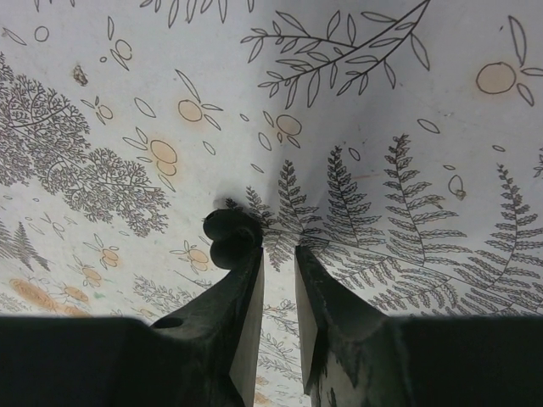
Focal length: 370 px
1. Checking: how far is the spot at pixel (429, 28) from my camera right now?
approx. 84 mm
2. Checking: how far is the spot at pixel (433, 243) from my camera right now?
approx. 127 mm
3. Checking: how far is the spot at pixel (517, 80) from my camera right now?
approx. 85 mm
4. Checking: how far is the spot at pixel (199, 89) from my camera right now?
approx. 115 mm
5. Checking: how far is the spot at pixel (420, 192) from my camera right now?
approx. 115 mm
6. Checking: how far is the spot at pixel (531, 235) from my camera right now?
approx. 112 mm
